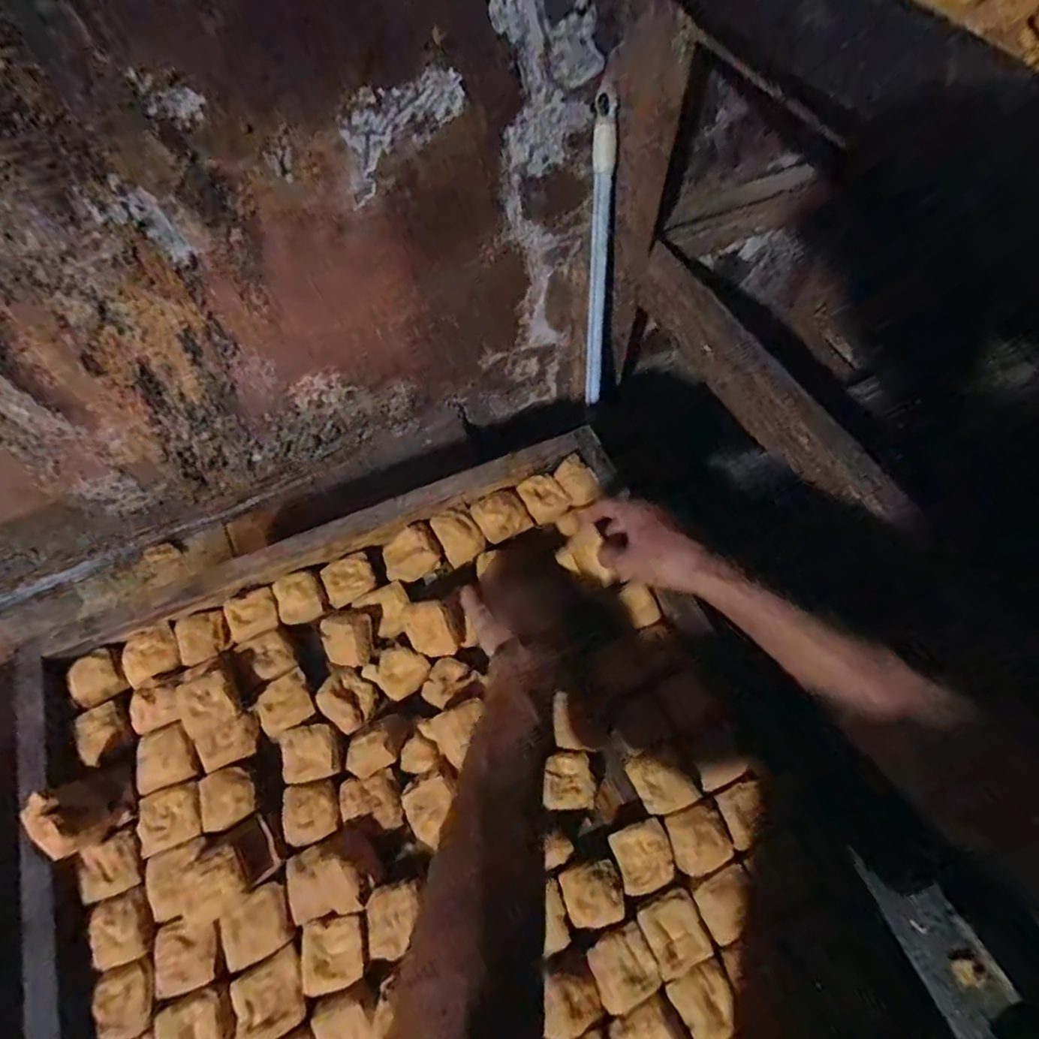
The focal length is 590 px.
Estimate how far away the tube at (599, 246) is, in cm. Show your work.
Opposite edges: (607, 87), (595, 404)
Real size ≈ 41.0 cm
Size in pixels = sqrt((607 - 595)^2 + (404 - 87)^2) = 317 px
Distance = focal length * real size / size in pixels = 590 * 41.0 / 317 = 76.3 cm
